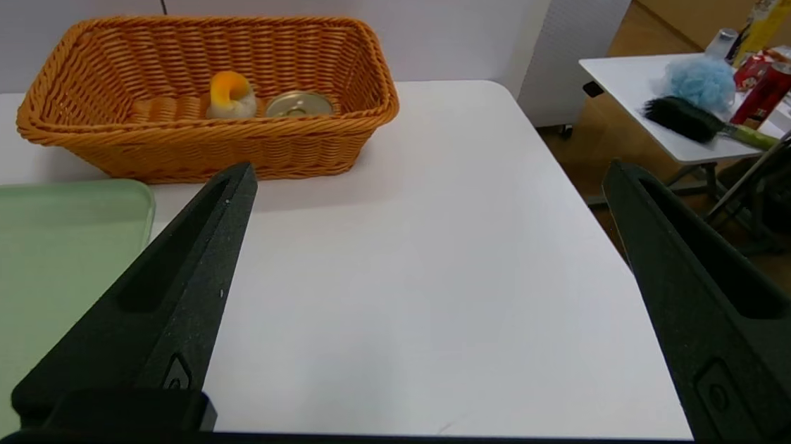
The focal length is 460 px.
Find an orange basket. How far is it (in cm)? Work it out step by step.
Location: (202, 149)
Endpoints: (23, 99), (398, 99)
Span in pixels = 398 - 23 = 375 px
Physical span ≈ 29.4 cm
Distance = focal length × physical span / span in pixels = 460 × 29.4 / 375 = 36.1 cm
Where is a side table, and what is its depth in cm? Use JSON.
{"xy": [639, 79], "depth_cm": 117.4}
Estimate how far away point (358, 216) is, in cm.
42.0
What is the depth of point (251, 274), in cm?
36.2
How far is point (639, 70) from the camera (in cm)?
121.2
